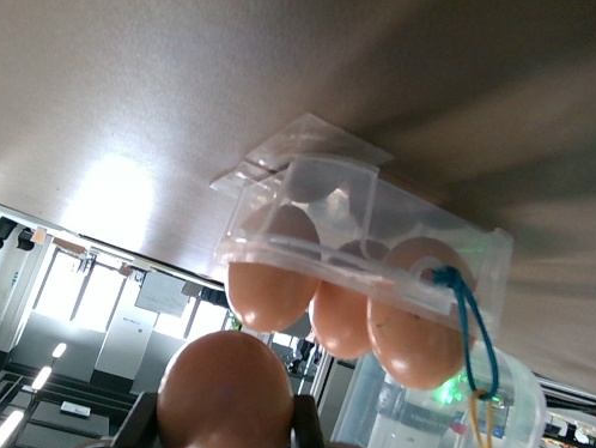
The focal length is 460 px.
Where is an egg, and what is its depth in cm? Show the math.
Pixel: (224, 404)
Endpoints: (157, 413), (292, 413)
Apparent size = 292 - 157 = 135 px
Physical size ≈ 4.1 cm
Distance from the camera = focal length * physical size / apparent size = 460 * 4.1 / 135 = 14.0 cm
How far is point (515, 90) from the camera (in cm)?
8.6
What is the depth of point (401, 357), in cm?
15.7
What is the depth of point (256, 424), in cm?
13.5
